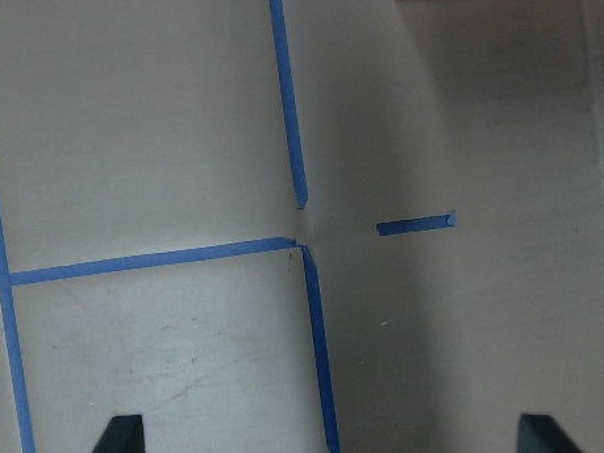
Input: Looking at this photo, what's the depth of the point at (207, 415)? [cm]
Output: 49.0
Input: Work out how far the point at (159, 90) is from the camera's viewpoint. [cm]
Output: 47.1
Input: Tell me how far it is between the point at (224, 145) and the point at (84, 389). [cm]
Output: 22.3
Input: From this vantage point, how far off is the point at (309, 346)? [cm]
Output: 48.9
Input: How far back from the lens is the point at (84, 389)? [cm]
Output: 48.6
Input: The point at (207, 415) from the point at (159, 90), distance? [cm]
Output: 26.0
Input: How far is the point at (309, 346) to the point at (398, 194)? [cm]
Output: 14.0
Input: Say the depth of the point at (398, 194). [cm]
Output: 48.3
